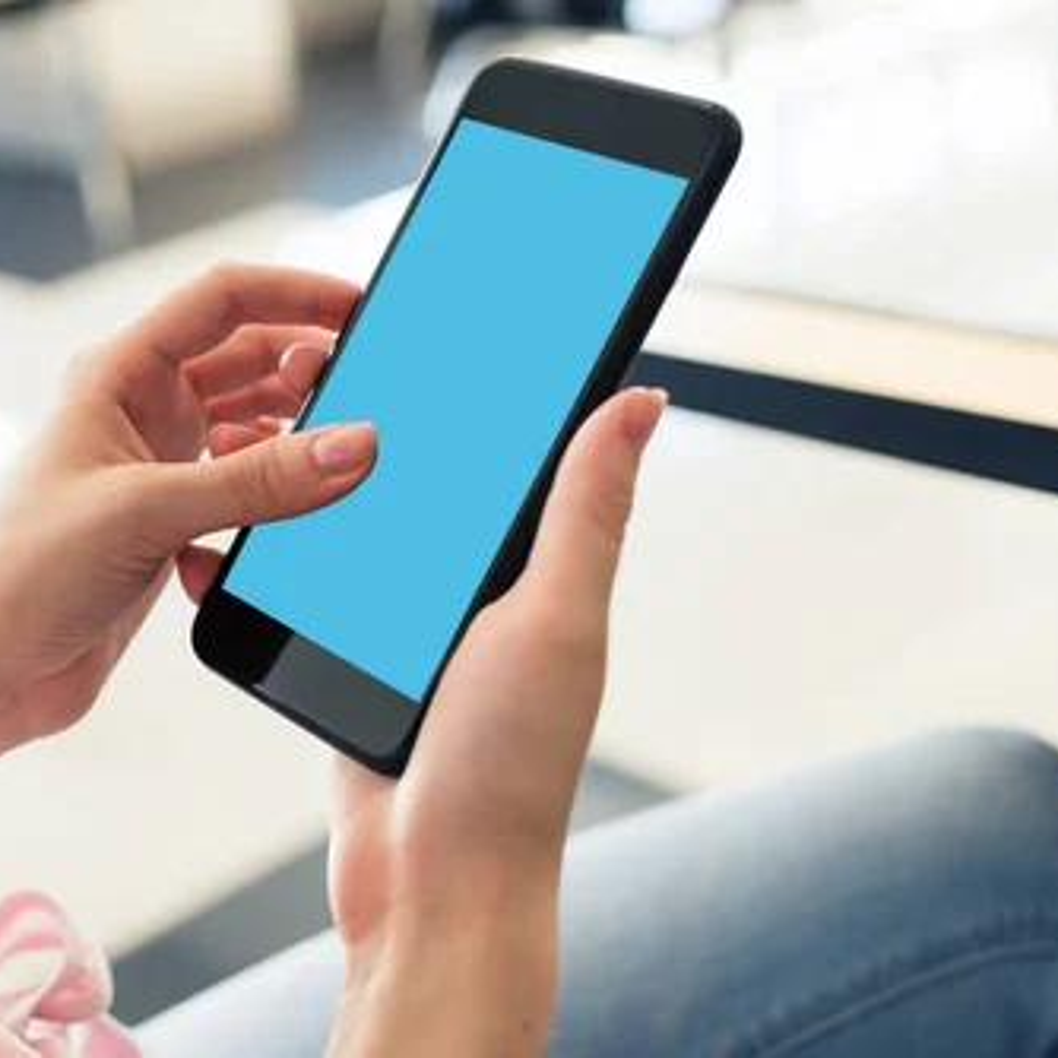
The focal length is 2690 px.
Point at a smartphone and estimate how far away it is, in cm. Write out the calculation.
Location: (467, 391)
Opposite edges: (296, 720), (631, 87)
Apparent size = sqrt((631 - 296)**2 + (720 - 87)**2) = 716 px
True size ~ 14.5 cm
Depth = focal length * true size / apparent size = 2690 * 14.5 / 716 = 54.5 cm
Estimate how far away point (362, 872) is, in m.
0.50
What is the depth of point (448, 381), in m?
0.55
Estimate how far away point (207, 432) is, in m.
0.61
